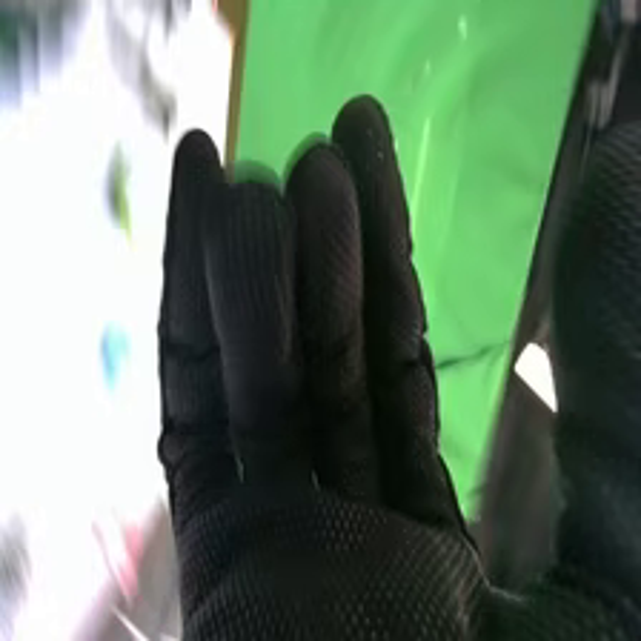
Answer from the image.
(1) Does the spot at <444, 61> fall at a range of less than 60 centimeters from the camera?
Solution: nope
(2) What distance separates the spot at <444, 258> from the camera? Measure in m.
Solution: 1.275 meters
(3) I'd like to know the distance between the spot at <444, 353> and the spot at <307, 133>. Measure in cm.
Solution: 73.1 centimeters
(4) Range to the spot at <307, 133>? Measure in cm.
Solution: 124.4 centimeters
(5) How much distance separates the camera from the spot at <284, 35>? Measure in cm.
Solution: 117.7 centimeters
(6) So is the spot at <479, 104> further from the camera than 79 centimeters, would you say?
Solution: yep
